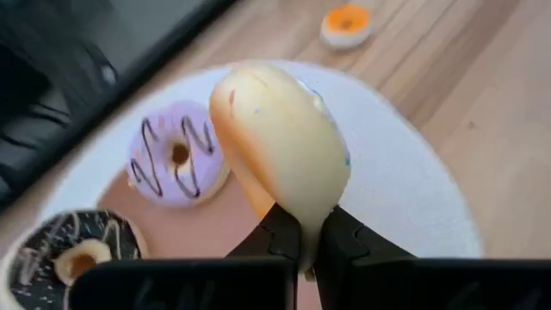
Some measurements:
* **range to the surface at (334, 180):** 9.1 cm
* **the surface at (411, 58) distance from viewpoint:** 25.6 cm
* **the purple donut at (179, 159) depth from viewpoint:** 22.1 cm
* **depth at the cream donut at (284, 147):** 8.8 cm
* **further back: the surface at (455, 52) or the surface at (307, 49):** The surface at (307, 49)
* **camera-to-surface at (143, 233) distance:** 22.9 cm
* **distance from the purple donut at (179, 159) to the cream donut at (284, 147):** 15.6 cm
